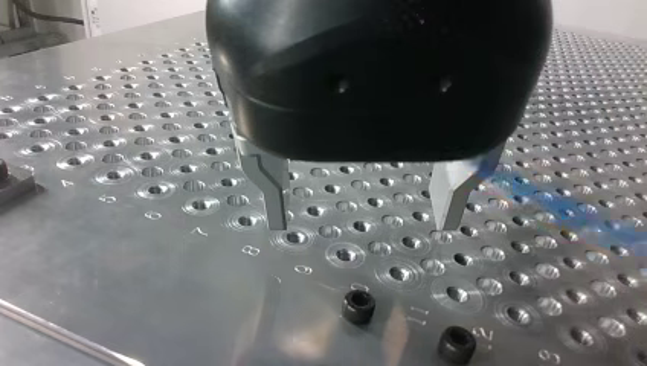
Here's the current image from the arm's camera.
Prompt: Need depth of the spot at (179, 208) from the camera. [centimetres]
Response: 17.7 cm.

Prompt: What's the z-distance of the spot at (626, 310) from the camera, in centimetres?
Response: 16.2 cm.

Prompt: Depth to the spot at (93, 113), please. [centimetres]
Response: 23.3 cm.

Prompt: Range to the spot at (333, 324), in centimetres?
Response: 13.9 cm.

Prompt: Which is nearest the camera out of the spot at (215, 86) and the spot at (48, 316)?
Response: The spot at (48, 316).

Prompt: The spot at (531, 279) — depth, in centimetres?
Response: 16.9 cm.

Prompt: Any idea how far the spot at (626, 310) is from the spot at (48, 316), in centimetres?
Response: 18.4 cm.

